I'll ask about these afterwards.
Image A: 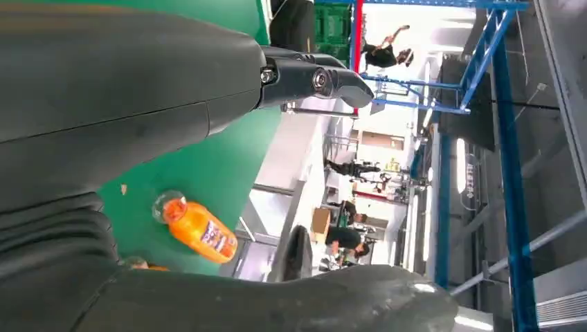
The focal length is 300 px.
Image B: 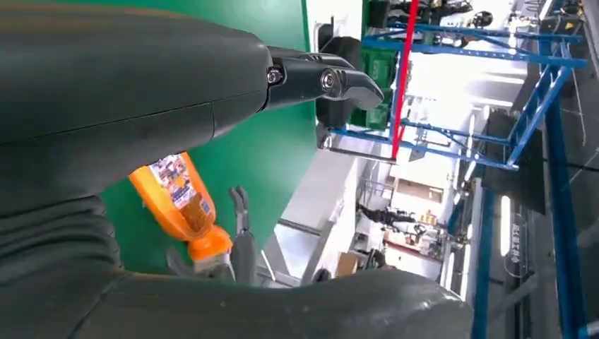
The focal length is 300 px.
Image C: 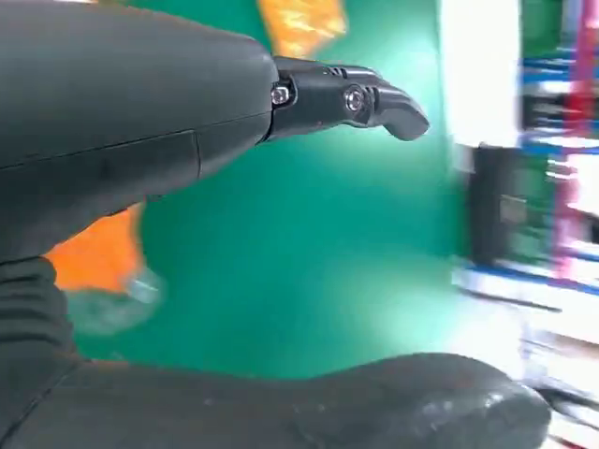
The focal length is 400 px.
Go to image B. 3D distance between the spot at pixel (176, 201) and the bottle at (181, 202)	0.8 cm
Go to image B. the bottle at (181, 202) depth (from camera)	41.9 cm
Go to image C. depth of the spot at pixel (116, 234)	32.9 cm
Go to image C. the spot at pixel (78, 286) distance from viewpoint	30.8 cm
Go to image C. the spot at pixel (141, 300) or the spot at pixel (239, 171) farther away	the spot at pixel (239, 171)
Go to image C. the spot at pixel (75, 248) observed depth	30.5 cm
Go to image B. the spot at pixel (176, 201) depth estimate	41.2 cm
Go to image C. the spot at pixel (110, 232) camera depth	32.5 cm
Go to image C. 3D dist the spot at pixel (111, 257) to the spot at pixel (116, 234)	1.8 cm
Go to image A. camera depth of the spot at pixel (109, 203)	46.8 cm
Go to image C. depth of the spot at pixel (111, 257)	32.7 cm
